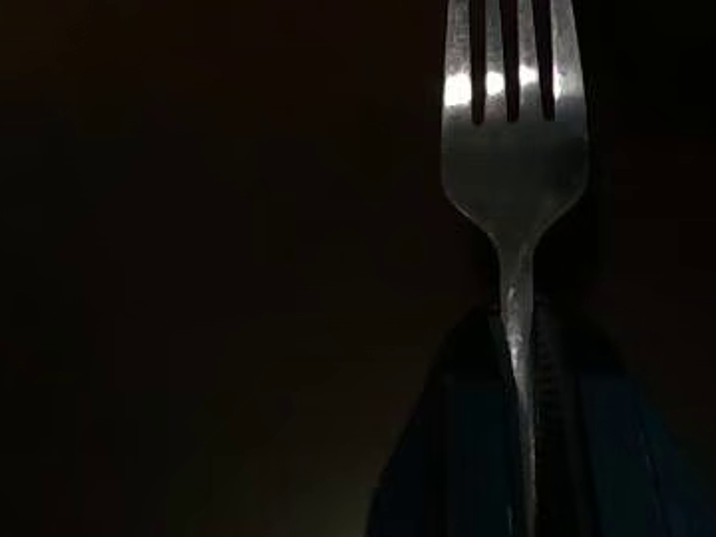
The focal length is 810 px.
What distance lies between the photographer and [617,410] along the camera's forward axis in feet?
0.263

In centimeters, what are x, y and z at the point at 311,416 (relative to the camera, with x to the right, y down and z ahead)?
(-0.7, 2.2, 12.3)

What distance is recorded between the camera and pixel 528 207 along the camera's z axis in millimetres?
110

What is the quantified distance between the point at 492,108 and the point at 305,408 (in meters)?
0.053

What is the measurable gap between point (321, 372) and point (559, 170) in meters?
0.047

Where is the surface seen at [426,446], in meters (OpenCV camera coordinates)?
(0.007, 0.016, 0.076)

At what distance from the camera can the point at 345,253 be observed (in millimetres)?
135

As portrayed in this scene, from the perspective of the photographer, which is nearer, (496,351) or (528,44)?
(496,351)

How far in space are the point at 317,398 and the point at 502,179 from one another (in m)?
0.043

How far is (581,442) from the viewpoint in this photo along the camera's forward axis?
78mm

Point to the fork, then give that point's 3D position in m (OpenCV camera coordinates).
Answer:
[514, 94], at (0.024, -0.026, 0.119)

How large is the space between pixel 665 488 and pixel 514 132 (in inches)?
2.26

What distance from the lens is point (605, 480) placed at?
0.075 meters

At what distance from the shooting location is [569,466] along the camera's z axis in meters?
0.078

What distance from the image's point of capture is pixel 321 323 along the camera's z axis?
0.426ft

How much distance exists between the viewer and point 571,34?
0.120m
